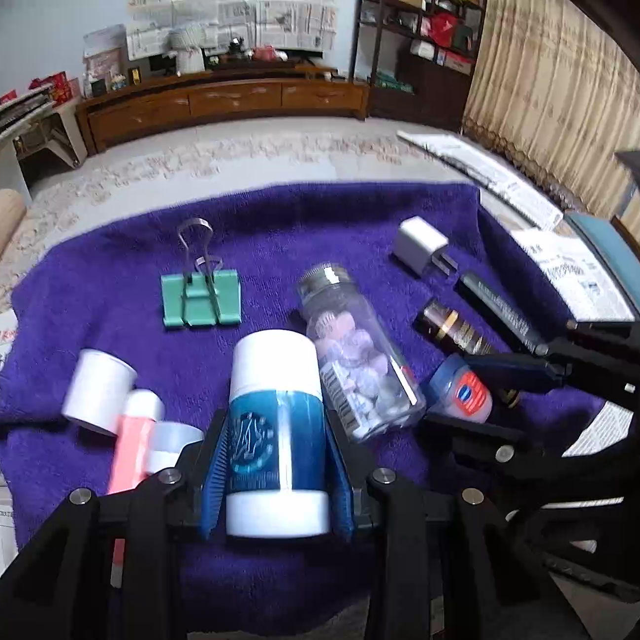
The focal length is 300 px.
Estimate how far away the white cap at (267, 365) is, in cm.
11.6
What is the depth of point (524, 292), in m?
0.17
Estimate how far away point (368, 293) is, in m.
0.17
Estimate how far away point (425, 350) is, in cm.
15.3
